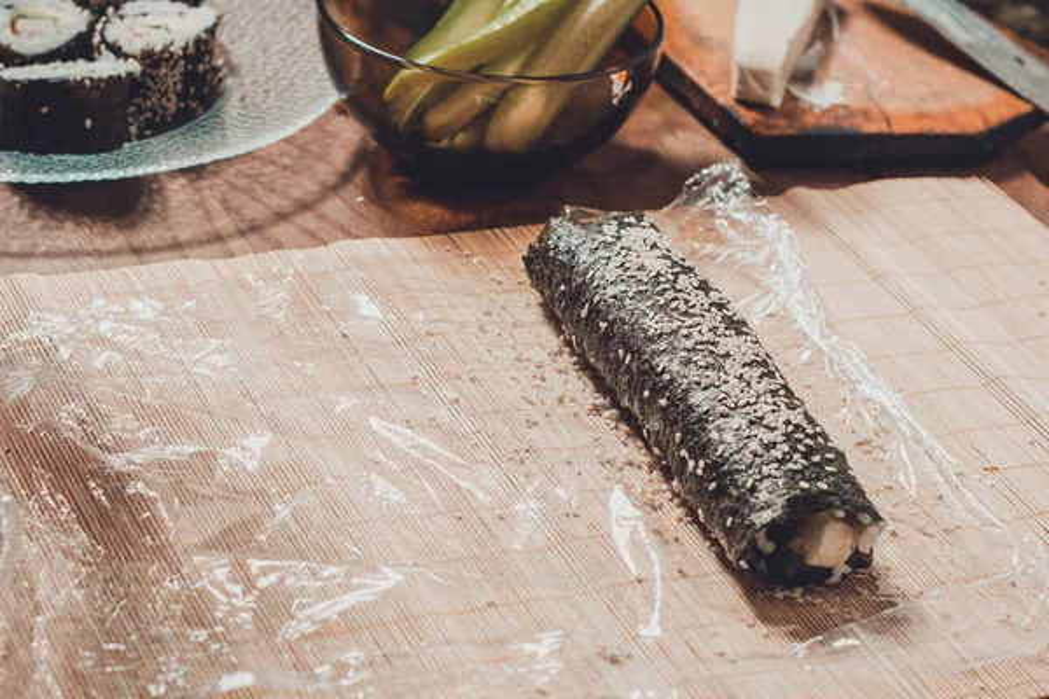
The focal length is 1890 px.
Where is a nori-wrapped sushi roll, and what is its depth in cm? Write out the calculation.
Position in the image: (707, 401)
Endpoints: (560, 219), (847, 572)
Apparent size = sqrt((847 - 560)^2 + (572 - 219)^2) = 455 px
Real size: about 15.5 cm
Depth = focal length * real size / apparent size = 1890 * 15.5 / 455 = 64.4 cm
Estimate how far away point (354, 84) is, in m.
0.776
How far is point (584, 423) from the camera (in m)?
0.668
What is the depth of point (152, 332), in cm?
67.2
